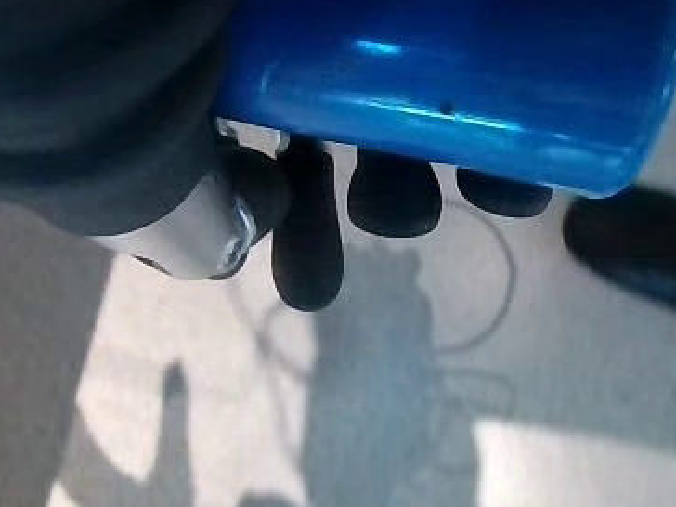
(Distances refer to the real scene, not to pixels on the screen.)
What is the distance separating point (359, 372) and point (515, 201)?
0.321 m

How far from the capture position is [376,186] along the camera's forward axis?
0.440 ft

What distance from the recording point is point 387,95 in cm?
8.5

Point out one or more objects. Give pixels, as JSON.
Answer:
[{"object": "blue handle", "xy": [465, 91]}]

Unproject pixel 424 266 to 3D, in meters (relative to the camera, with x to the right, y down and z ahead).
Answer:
(0.065, 0.010, 0.444)

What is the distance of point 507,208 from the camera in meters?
0.133

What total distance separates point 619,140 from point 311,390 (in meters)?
0.382

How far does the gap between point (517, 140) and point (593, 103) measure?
0.034 feet

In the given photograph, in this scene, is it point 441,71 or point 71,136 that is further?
point 441,71

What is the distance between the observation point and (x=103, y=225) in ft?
0.265

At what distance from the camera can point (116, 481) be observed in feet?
1.453

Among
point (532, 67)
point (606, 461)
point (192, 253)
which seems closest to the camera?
point (532, 67)

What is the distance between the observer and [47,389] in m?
0.465

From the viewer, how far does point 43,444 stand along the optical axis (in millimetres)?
458

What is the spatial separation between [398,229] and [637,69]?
6.8 centimetres

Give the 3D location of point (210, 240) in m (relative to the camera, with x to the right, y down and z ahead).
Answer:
(-0.022, -0.002, 0.100)

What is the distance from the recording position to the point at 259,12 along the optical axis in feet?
0.295

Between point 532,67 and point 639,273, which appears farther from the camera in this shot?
point 639,273
